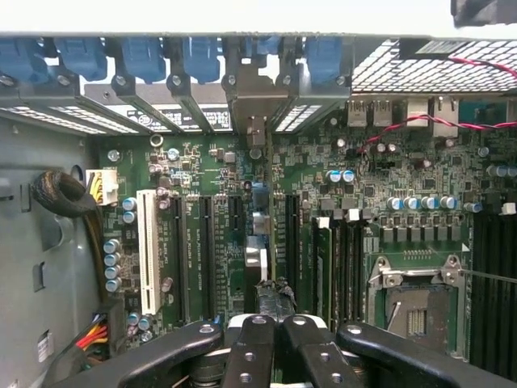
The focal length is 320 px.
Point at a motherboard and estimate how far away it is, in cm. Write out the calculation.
Location: (352, 220)
Endpoints: (105, 218), (472, 232)
Apparent size = √((472 − 105)² + (232 − 218)²) = 367 px
Physical size ≈ 27.3 cm
Distance = focal length × physical size ÷ apparent size = 320 × 27.3 ÷ 367 = 23.8 cm
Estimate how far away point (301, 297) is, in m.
0.235
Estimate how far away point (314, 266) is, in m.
0.233
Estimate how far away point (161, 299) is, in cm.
23.0
